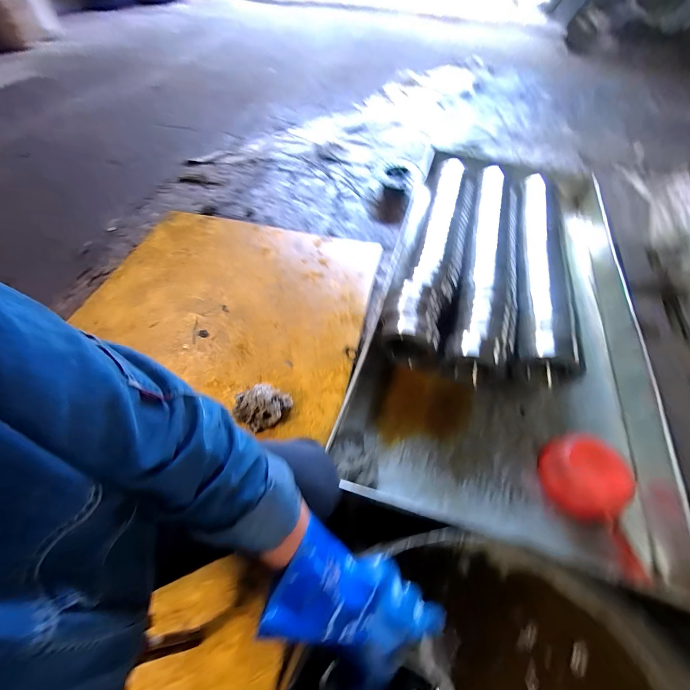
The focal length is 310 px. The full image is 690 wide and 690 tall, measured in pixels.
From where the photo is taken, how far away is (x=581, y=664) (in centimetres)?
41.9

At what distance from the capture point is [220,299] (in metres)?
1.06

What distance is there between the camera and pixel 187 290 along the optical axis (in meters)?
1.04

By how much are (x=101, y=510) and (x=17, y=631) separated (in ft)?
0.20

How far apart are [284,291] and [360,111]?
122.9 cm

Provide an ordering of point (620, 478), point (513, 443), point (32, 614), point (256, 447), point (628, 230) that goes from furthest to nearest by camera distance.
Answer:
1. point (628, 230)
2. point (513, 443)
3. point (620, 478)
4. point (256, 447)
5. point (32, 614)

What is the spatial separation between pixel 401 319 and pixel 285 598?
57.4 cm

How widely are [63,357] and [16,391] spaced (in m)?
0.03

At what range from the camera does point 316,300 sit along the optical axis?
107.5cm

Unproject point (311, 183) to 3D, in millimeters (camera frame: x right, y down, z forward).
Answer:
(-152, -737, 1405)

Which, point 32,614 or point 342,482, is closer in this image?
point 32,614

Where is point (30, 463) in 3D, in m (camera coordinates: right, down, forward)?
(-0.172, 0.064, 0.168)

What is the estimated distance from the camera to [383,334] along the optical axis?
2.503 feet

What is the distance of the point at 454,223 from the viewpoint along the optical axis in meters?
0.95

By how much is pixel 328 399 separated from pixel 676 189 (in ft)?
5.63

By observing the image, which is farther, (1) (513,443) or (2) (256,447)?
(1) (513,443)

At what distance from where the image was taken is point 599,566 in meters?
0.52

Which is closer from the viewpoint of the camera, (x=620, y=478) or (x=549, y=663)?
(x=549, y=663)

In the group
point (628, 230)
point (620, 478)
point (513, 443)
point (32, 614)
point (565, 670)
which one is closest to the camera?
point (32, 614)

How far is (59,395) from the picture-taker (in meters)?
0.18

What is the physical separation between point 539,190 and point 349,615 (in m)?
1.22

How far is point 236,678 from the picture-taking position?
58.4 cm

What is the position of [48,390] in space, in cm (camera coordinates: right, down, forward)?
(-16.6, 2.6, 17.2)
